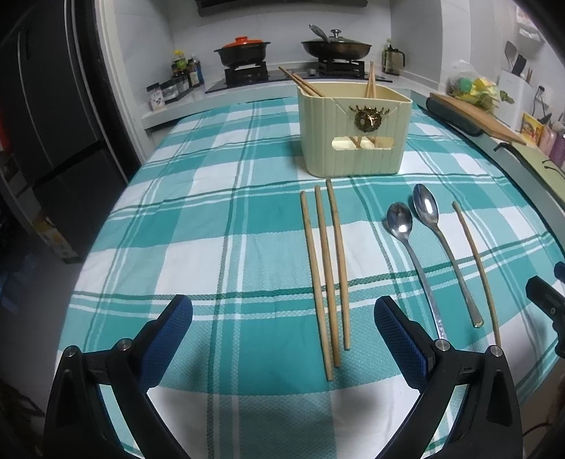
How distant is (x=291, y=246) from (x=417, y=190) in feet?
0.612

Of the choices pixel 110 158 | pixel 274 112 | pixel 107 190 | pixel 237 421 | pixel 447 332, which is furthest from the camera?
pixel 107 190

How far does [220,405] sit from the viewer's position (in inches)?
5.17

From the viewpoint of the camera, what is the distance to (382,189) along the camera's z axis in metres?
0.294

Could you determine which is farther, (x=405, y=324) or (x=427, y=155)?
(x=427, y=155)

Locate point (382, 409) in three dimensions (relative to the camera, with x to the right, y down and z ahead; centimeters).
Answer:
(7.8, 13.9, 11.6)

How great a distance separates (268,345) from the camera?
16.9 cm

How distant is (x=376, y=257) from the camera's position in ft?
0.710

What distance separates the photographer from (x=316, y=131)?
10.73 inches

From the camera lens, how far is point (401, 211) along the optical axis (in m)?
0.232

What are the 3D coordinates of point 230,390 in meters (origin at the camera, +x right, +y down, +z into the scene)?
(-0.042, 0.130, 0.141)

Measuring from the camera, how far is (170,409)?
12.5 centimetres

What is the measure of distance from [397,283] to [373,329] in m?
0.056

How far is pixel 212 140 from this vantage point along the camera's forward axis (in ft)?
1.557

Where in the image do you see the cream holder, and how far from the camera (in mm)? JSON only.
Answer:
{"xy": [354, 132], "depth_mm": 268}

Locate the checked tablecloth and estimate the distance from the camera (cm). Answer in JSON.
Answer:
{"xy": [212, 248], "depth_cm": 24.9}

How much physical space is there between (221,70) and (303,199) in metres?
1.180

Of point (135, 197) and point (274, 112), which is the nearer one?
point (135, 197)

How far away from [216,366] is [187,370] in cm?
2.8
